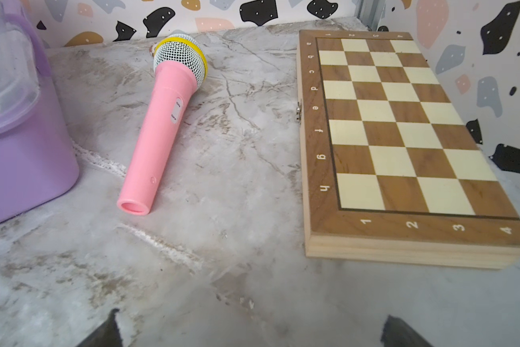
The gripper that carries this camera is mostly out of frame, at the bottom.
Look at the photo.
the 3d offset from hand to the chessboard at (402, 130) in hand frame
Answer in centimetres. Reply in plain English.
Reaching the chessboard at (402, 130) means the fingers travel 11.0cm right, 3.0cm up and 13.4cm forward.
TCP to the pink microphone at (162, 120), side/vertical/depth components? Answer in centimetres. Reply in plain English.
In gripper coordinates, the offset from the fingertips to the pink microphone at (162, 120) is 7.6cm left, 3.2cm up and 15.2cm forward.
